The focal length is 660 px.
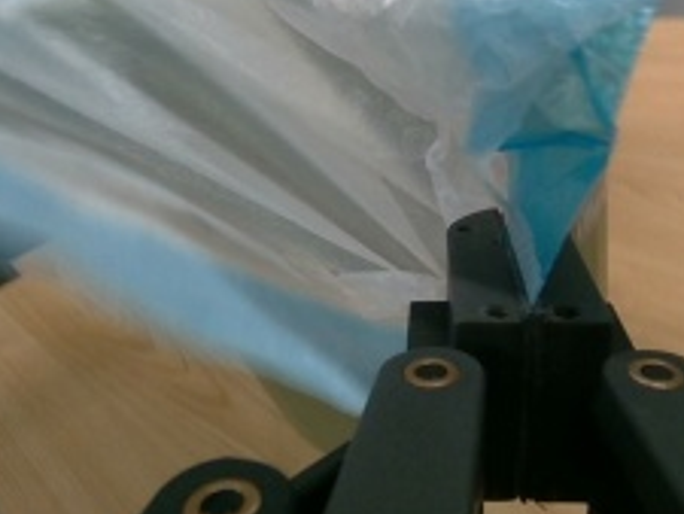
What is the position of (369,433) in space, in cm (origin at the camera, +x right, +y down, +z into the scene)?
(0.3, 1.6, 6.2)

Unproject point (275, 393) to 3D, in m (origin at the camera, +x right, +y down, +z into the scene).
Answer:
(-0.030, 0.064, 0.324)

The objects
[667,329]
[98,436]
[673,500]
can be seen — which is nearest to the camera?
[673,500]

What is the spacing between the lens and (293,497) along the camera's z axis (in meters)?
0.06

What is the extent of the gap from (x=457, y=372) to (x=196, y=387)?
0.977 feet

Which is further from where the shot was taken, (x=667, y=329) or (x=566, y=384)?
(x=667, y=329)

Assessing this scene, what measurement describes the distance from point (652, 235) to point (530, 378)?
0.940 feet

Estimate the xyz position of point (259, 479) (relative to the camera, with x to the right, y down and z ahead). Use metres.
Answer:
(-0.007, 0.019, 0.060)

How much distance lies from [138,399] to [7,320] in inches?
6.62

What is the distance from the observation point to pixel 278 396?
32.3cm

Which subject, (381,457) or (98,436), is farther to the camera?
(98,436)

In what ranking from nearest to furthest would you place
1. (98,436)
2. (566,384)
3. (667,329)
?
1. (566,384)
2. (667,329)
3. (98,436)

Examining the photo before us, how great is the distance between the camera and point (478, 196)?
0.368ft

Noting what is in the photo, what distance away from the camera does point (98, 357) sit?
1.324 feet

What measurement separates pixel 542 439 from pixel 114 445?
29.8 centimetres

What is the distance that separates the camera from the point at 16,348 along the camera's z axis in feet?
1.45

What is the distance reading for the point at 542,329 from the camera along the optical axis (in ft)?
0.25

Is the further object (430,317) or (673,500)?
(430,317)

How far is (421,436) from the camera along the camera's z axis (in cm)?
6.1

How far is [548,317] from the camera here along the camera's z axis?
76mm

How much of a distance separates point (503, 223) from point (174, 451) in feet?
0.83

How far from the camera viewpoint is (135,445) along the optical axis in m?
0.33
